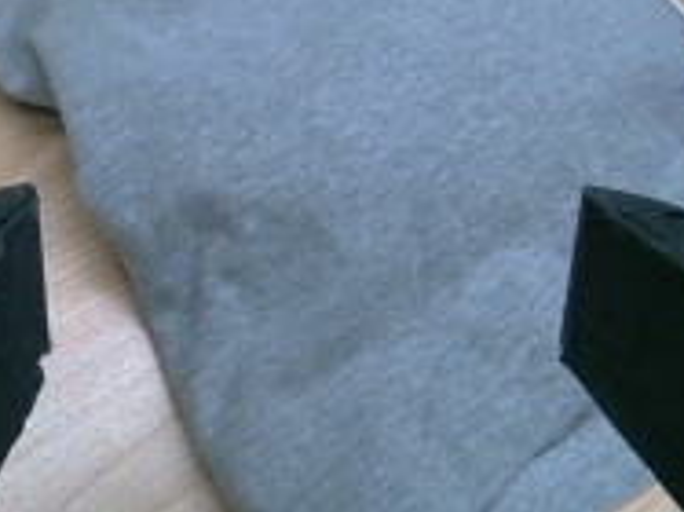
how far is pixel (652, 437) from the grey cloth located at (363, 155) in real life
Answer:
approximately 12.0 cm
how far is pixel (345, 374) from pixel (513, 235) in real life
Answer:
approximately 6.1 cm
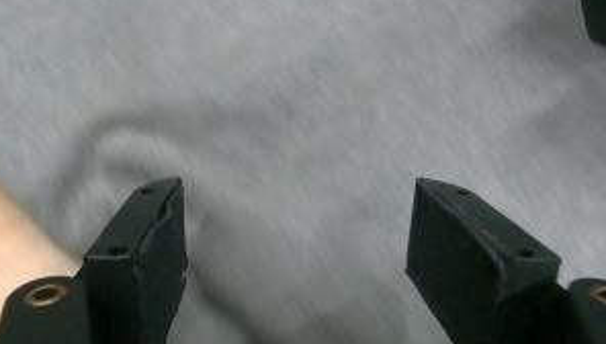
how far is pixel (224, 99) from the grey garment located at (312, 103) in real life
Answer:
approximately 2.9 cm
how far is pixel (408, 318) from pixel (344, 195) in real life
Answer:
approximately 4.2 cm
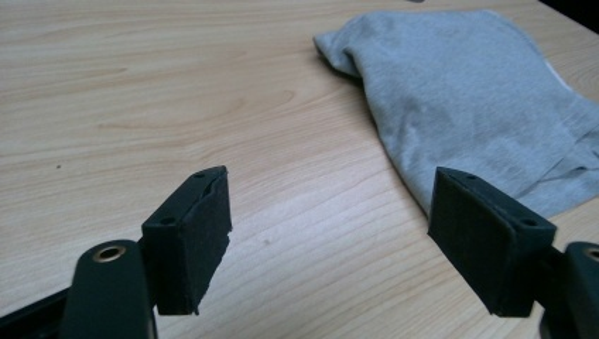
how far is pixel (356, 43) from the garment located at (466, 99) in real life
Answer:
approximately 9.8 cm
how far is pixel (551, 310) from pixel (147, 123) in real life
Answer:
approximately 21.8 cm
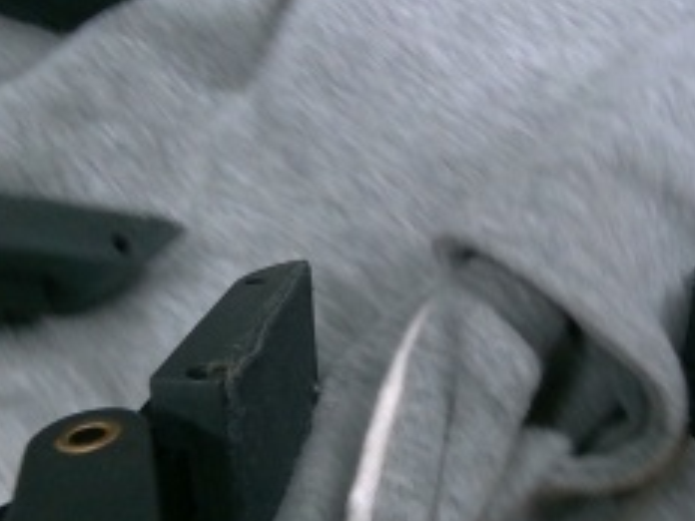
how far is pixel (1, 291) from pixel (561, 384) in real life
Answer:
approximately 7.2 cm
how far is pixel (127, 444) from pixel (118, 429) in real life
Answer:
approximately 0.3 cm
